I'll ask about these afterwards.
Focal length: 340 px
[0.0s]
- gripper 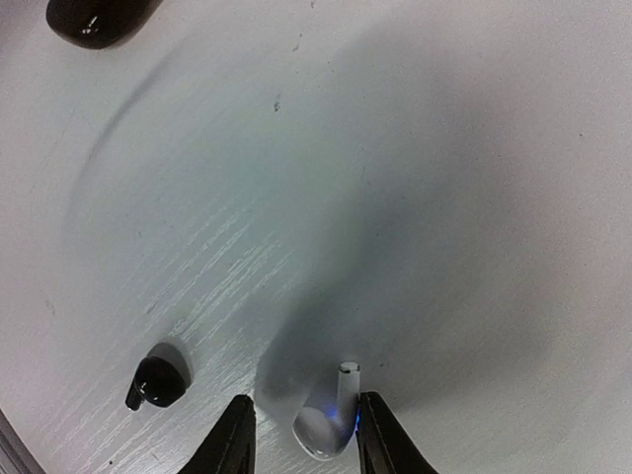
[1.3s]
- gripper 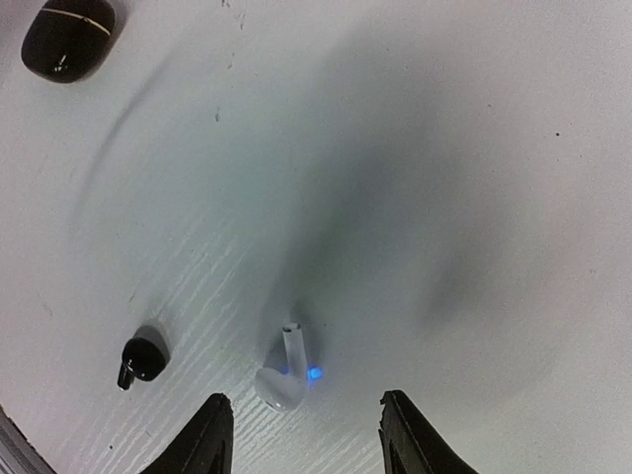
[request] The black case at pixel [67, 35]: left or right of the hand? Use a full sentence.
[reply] Relative to the gripper, the black case at pixel [67, 35] is on the left.
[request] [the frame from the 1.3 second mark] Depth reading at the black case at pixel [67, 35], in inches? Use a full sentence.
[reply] The estimated depth of the black case at pixel [67, 35] from the camera is 4.0 inches.
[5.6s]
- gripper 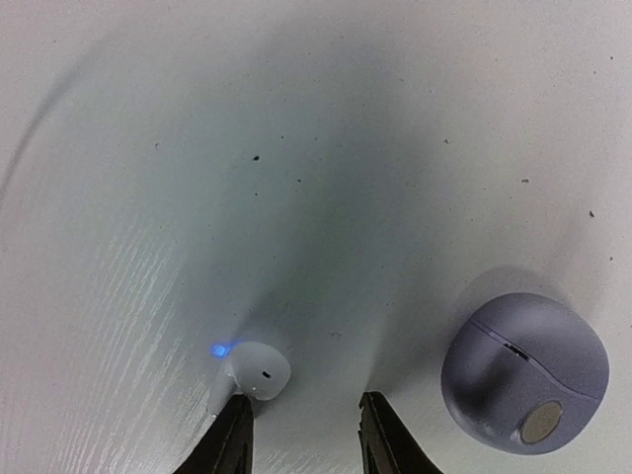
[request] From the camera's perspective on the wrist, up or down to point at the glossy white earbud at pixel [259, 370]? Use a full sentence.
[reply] In the camera picture, the vertical way to aim at the glossy white earbud at pixel [259, 370] is up.
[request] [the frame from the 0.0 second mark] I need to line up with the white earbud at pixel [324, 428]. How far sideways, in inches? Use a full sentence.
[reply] Taken left-right from the claw, the white earbud at pixel [324, 428] is located 0.2 inches to the right.
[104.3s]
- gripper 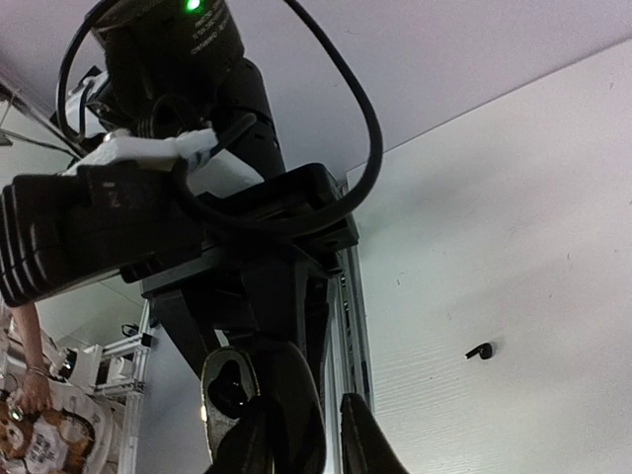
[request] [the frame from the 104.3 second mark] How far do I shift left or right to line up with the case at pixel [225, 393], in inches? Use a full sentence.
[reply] The side offset from the fingertips to the case at pixel [225, 393] works out to 1.1 inches to the left.
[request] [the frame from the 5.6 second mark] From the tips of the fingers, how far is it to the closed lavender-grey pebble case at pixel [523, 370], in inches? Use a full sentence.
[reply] The closed lavender-grey pebble case at pixel [523, 370] lies roughly 2.5 inches from the fingertips.
